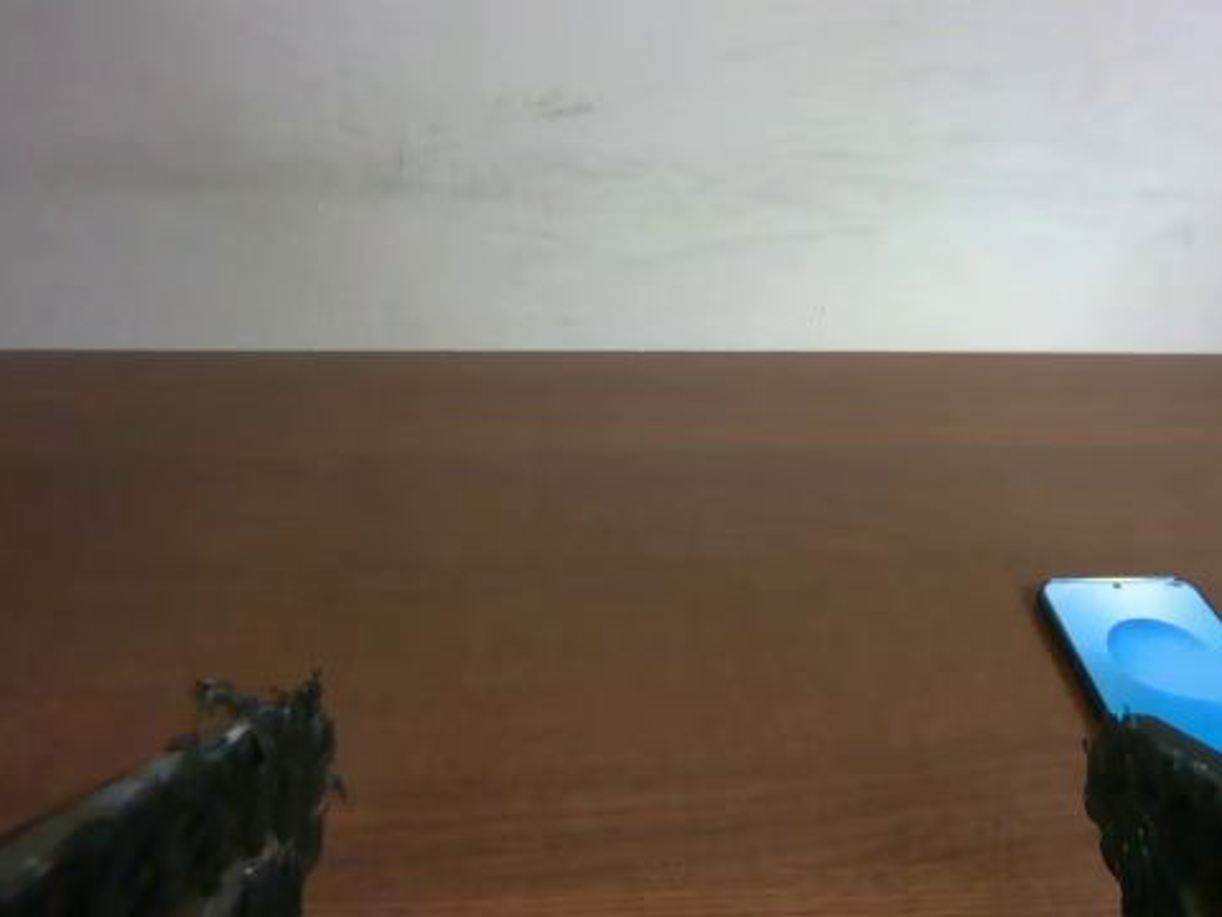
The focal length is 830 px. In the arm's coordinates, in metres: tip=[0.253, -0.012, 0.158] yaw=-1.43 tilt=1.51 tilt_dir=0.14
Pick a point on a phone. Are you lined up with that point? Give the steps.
Phone: at (1164, 663)
Going straight down, the gripper lands: below the image
Error right in the image ~ 0.188 m
Error up in the image ~ 0.192 m
Image right, in the arm's axes = (cos(yaw), sin(yaw)) = (cos(-1.43), sin(-1.43)) = (0.140, -0.990)
Image up, in the arm's axes = (-sin(yaw), cos(yaw)) = (0.990, 0.140)
Move = error right * image right + error up * image up = 0.188 * (0.140, -0.990) + 0.192 * (0.990, 0.140) = (0.216, -0.159) m
New position = tip + move = (0.253, -0.012) + (0.216, -0.159) = (0.469, -0.171) m
Distance to move = sqrt(0.216**2 + (-0.159)**2) = 0.268 m
Lined up (within 0.02 m)? 0.268 >= 0.02, so no
